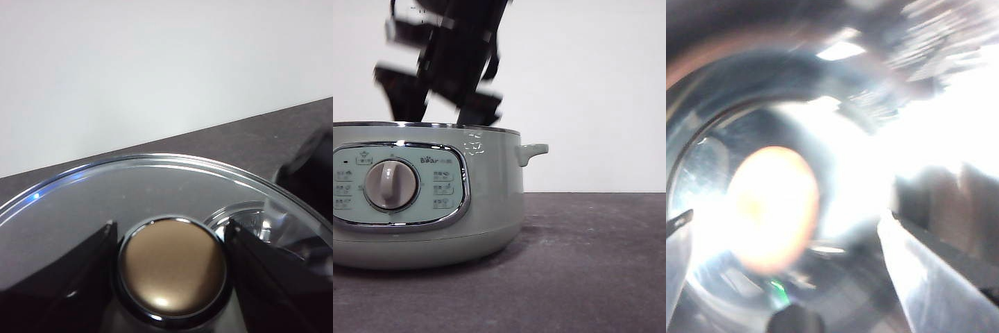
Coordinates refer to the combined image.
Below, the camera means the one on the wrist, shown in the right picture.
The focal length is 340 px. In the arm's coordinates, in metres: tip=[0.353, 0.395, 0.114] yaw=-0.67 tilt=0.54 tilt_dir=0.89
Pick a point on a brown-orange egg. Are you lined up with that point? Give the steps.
Brown-orange egg: pixel (773, 206)
Where the gripper would land: (787, 214)
Gap right in the picture ≈ -0.009 m
Gap up in the picture ≈ 0.005 m
Picture right, in the arm's axes = (cos(yaw), sin(yaw)) = (cos(-0.67), sin(-0.67)) = (0.784, -0.621)
Picture up, in the arm's axes = (-sin(yaw), cos(yaw)) = (0.621, 0.784)
Move = gap right × picture right + gap up × picture up = -0.009 × (0.784, -0.621) + 0.005 × (0.621, 0.784) = (-0.004, 0.010) m
New position = tip + move = (0.353, 0.395) + (-0.004, 0.010) = (0.349, 0.405) m
Length of the move = √((-0.004)² + 0.010²) = 0.011 m
Lined up (within 0.02 m)? 0.011 < 0.02, so yes
